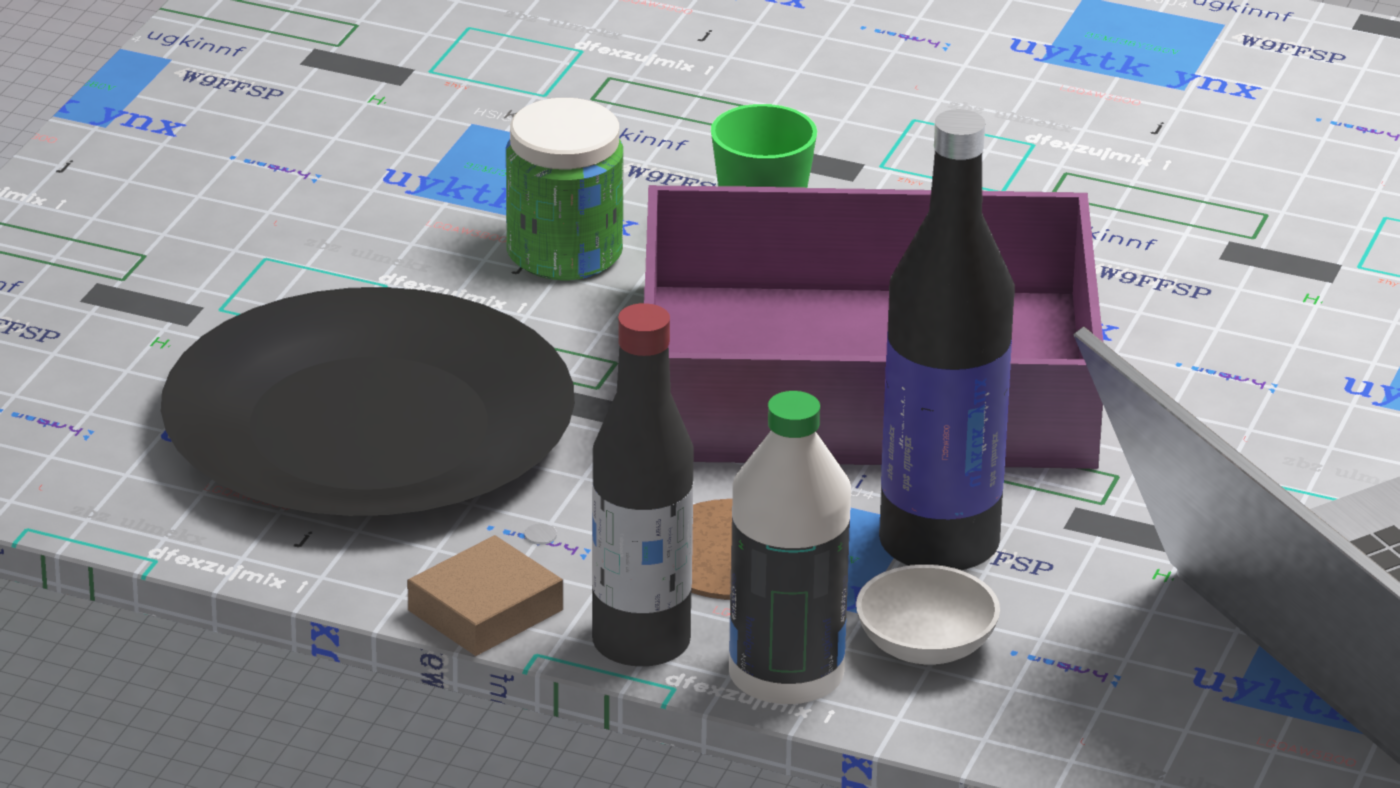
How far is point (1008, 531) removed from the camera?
313.4cm

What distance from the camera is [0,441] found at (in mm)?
3202

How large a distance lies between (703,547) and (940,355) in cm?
21.0

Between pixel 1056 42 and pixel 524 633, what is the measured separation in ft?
2.700

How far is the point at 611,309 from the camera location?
3.343m

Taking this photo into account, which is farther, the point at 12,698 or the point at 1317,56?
the point at 12,698

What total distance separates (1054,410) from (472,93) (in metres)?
0.609

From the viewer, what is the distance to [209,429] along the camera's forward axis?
10.479ft

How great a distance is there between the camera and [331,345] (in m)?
3.287

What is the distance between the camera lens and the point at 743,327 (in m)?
3.321

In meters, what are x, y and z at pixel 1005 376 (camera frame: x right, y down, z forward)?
(0.186, -0.011, 3.041)

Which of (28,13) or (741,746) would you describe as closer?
(741,746)

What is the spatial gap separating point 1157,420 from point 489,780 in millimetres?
1247

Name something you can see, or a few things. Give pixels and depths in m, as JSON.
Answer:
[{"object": "bottle", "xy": [642, 504], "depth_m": 2.944}, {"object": "plate", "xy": [367, 401], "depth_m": 3.239}]

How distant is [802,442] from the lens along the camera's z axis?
290.5 centimetres

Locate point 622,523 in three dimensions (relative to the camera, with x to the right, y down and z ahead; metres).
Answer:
(-0.046, 0.077, 2.955)

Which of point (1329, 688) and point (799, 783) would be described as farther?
point (799, 783)

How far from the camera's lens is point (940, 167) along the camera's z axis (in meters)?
2.968
